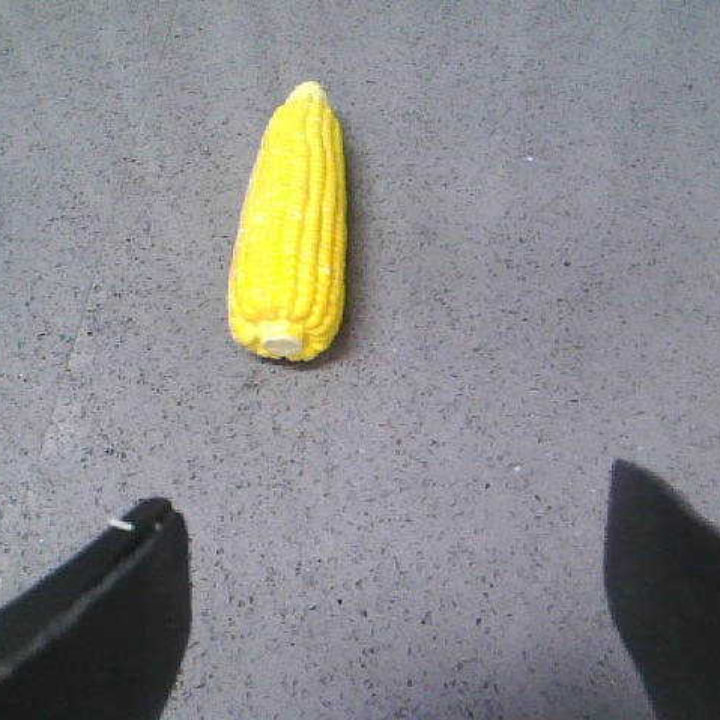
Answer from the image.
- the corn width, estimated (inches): 1.9
